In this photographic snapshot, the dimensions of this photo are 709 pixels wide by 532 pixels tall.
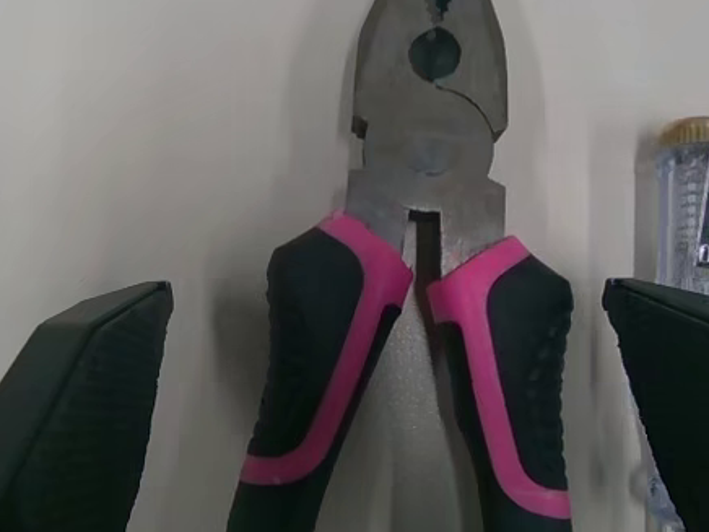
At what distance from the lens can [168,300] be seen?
100mm

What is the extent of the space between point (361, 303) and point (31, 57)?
2.92 inches

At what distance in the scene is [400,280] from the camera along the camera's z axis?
0.328 feet

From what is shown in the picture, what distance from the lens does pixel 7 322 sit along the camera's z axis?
105mm

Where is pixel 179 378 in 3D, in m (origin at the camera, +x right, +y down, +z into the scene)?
(-0.028, 0.018, 0.104)

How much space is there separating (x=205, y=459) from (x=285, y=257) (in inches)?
1.36

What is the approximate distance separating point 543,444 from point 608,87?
0.066m

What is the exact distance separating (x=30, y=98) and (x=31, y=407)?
69 millimetres

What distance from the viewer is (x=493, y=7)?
0.116 metres

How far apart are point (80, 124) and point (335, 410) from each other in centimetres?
6.6

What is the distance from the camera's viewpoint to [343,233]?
0.099 metres

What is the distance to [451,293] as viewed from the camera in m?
0.099

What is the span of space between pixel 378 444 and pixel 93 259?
57mm

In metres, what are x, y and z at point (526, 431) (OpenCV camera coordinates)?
(0.025, 0.024, 0.094)

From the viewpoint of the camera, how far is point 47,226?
0.352 ft

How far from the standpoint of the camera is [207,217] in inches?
4.25

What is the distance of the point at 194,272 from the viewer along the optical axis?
107 millimetres

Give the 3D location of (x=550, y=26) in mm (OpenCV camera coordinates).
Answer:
(36, -44, 117)
